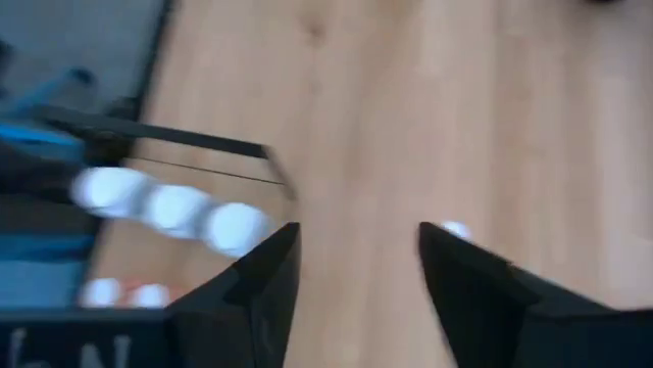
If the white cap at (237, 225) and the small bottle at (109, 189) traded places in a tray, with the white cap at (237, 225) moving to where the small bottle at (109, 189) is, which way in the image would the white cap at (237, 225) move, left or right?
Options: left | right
left
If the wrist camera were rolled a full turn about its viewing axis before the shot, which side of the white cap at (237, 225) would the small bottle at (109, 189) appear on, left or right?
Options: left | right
left
